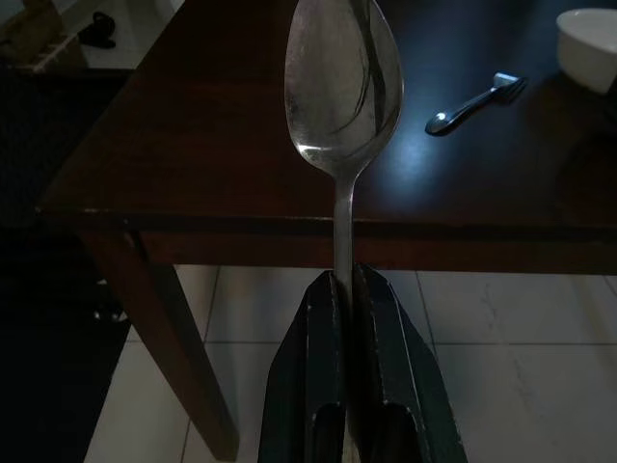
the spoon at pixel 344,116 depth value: 12.5 centimetres.
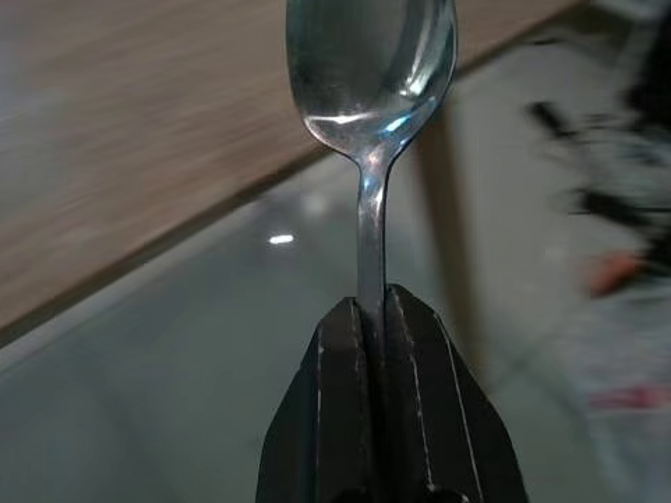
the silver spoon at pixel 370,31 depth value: 12.1 centimetres.
